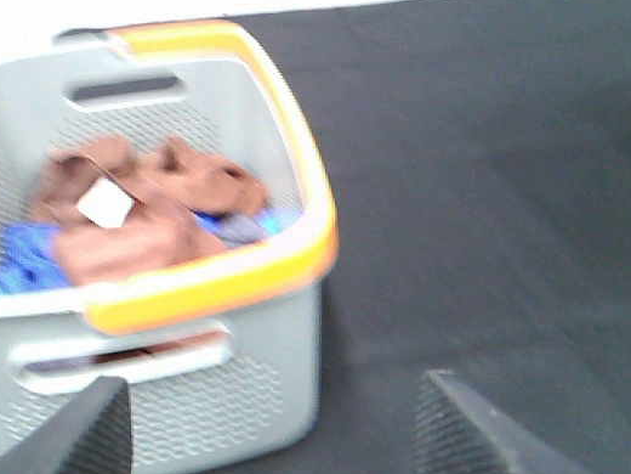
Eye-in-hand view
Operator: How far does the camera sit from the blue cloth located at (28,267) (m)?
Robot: Roughly 0.506 metres from the viewpoint.
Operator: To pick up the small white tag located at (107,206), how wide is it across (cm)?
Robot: I'd put it at 3.5 centimetres.
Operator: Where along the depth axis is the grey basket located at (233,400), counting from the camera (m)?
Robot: It's about 0.387 metres away.
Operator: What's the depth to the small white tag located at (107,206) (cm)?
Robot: 47.9 centimetres or so.
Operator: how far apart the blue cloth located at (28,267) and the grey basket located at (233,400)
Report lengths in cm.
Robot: About 23.1 centimetres.
